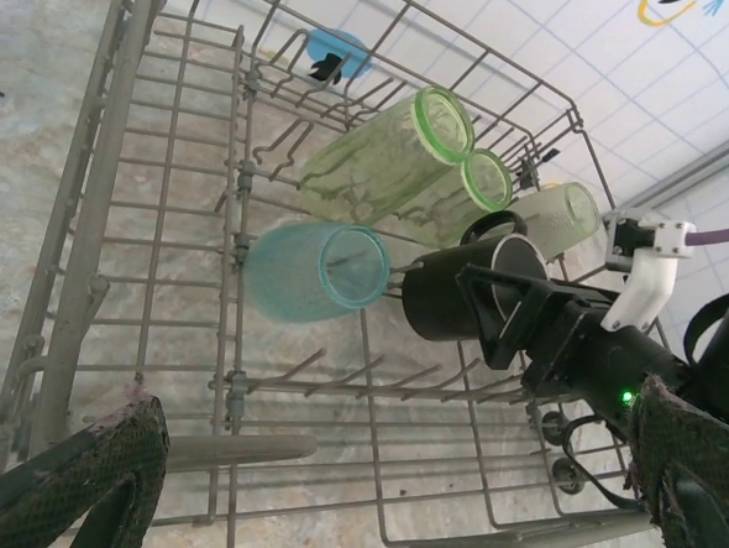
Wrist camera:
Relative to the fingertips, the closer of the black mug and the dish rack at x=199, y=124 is the black mug.
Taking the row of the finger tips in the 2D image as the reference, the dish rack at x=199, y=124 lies above it.
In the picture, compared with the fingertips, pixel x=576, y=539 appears lower.
